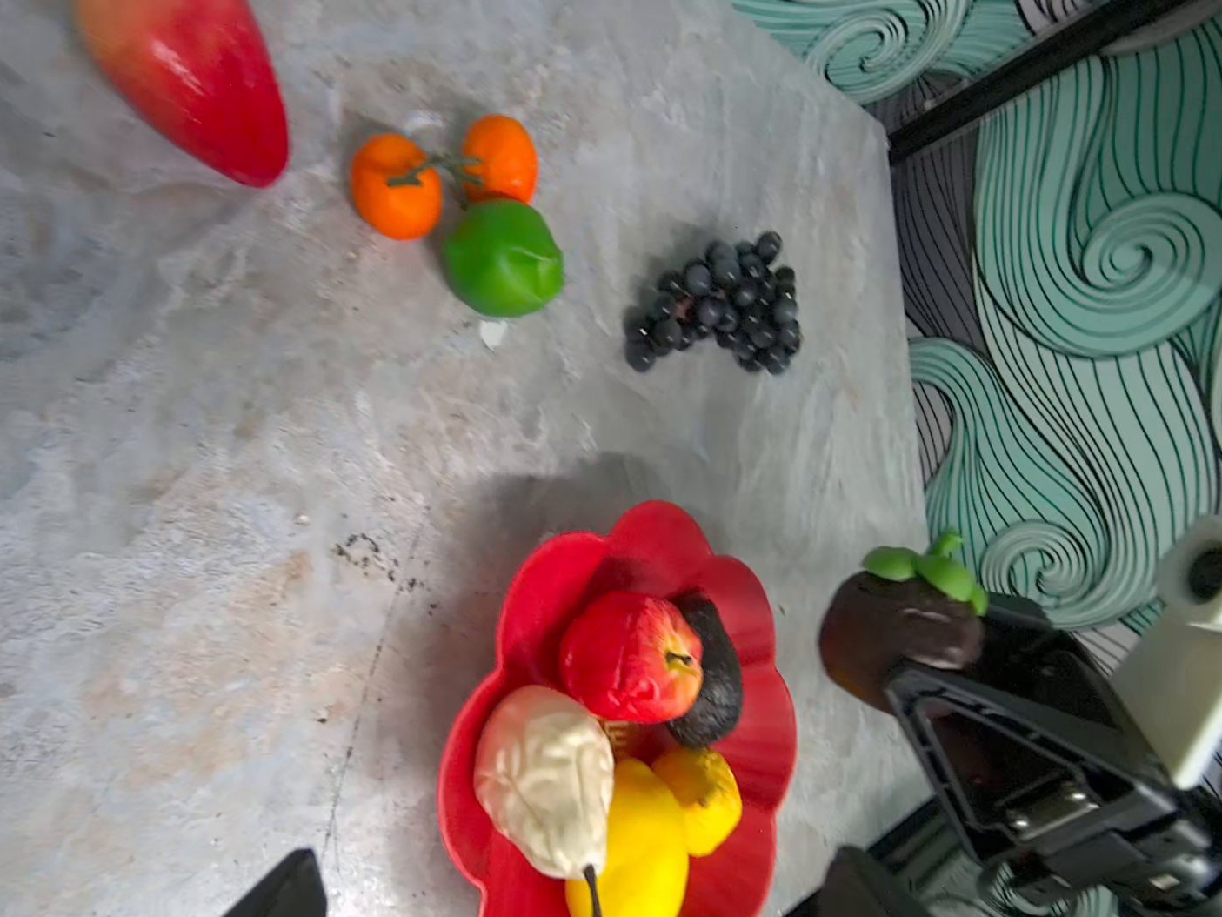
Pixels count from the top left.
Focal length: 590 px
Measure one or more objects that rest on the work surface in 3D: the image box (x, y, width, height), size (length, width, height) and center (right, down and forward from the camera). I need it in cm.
orange tomato: [351, 133, 92, 107], [4.1, 3.3, 3.0], [-10.7, -11.5, 29.6] cm
green lime: [443, 199, 121, 119], [5.1, 4.7, 4.6], [-6.2, -8.8, 31.8] cm
orange tomato: [462, 115, 76, 89], [3.8, 3.3, 4.1], [-6.6, -13.8, 33.1] cm

